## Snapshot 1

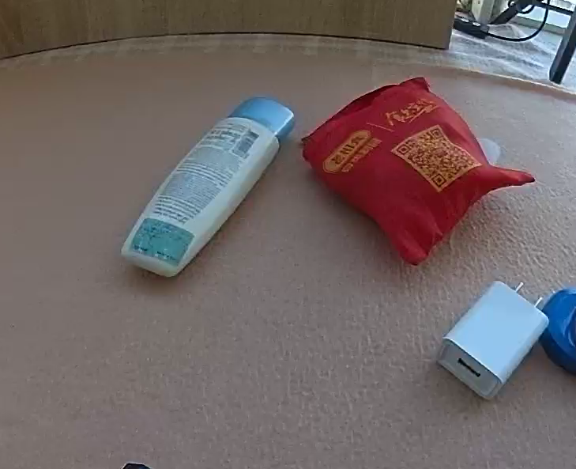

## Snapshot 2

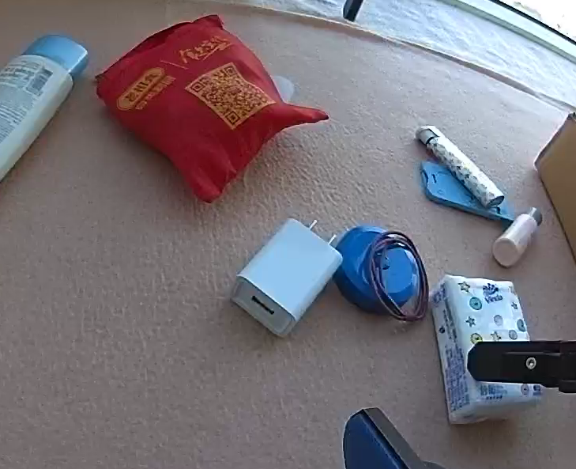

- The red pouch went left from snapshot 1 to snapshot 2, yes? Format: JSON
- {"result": "yes"}
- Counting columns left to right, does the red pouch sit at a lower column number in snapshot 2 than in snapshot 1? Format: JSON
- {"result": "yes"}
